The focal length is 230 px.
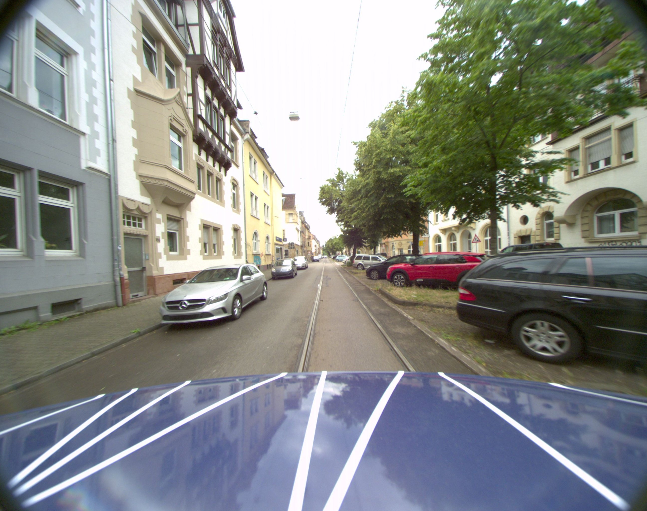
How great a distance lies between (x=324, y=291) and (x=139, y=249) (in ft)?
24.6

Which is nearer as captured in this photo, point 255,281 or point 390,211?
point 255,281

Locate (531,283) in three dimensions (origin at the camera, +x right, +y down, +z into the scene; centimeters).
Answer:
(372, 45, 409)

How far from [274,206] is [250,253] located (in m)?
10.7

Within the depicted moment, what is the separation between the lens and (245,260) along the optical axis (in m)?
18.8

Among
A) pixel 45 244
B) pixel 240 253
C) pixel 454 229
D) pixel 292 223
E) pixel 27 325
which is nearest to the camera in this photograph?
pixel 27 325

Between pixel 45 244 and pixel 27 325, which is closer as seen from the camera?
pixel 27 325

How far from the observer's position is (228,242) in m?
15.5

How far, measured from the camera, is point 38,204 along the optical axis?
5.56 meters

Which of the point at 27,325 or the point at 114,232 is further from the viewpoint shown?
the point at 114,232

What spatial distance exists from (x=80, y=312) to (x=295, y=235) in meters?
43.4

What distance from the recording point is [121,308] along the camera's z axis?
721cm

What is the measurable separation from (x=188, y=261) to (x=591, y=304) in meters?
12.9

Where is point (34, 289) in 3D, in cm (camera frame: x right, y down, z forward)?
(-672, 72, 526)

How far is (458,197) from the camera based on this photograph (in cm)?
497

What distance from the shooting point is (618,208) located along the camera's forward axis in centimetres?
1402

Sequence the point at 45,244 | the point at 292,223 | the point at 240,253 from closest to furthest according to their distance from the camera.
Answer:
the point at 45,244
the point at 240,253
the point at 292,223

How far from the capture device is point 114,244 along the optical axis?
7.15 m

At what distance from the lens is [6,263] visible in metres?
4.99

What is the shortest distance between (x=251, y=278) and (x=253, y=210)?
15564 mm

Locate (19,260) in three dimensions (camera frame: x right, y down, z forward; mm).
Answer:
(-6966, 61, 5176)

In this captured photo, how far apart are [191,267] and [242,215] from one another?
8.11 metres

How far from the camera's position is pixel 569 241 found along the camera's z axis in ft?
46.8
